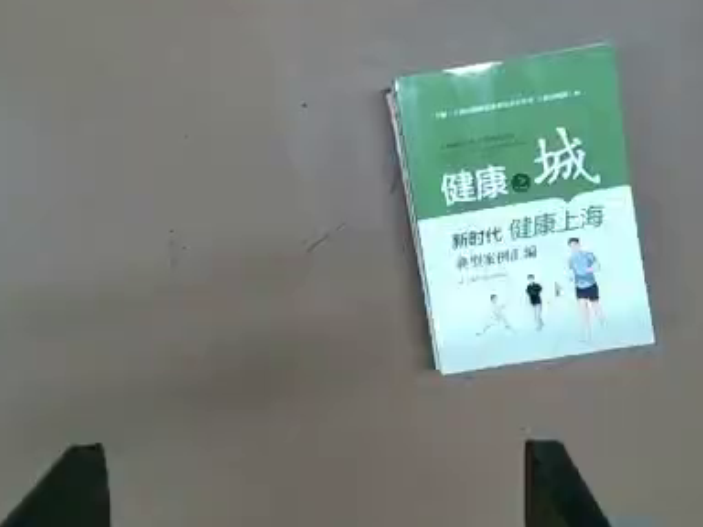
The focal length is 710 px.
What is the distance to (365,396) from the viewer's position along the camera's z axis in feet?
2.044

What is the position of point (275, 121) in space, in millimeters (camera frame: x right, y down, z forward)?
(-64, -120, 592)

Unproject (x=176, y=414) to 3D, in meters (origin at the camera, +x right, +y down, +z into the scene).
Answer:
(-0.151, 0.129, 0.628)

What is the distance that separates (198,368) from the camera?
622 millimetres

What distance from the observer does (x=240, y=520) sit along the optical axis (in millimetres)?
639

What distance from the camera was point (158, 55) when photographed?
1.921 feet

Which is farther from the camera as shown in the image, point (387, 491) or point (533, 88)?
point (387, 491)

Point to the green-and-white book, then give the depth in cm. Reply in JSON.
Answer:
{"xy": [524, 211], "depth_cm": 55.7}

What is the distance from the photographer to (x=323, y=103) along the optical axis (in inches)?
23.18

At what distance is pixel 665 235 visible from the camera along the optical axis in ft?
1.970

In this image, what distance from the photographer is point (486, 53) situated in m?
0.581

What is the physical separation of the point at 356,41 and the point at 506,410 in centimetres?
34.1

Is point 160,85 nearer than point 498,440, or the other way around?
point 160,85

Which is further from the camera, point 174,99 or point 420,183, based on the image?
point 174,99

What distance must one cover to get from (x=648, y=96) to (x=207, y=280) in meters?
0.407

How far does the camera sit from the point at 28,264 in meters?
0.612

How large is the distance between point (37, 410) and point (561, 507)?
604 millimetres

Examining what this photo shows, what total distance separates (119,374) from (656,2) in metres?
0.557
